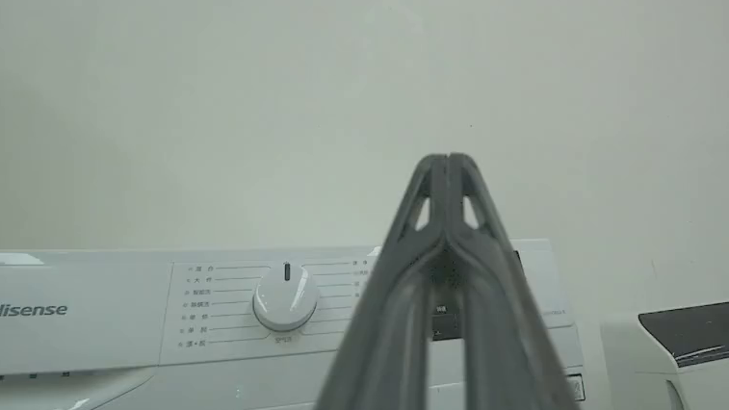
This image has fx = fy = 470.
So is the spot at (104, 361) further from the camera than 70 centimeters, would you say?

no

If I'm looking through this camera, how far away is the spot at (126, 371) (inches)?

17.5 inches

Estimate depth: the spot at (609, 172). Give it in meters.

1.079 meters

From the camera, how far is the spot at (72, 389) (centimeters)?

43.9 centimeters

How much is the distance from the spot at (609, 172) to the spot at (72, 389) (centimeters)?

106.7 centimeters

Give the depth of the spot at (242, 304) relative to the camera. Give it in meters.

0.467 meters

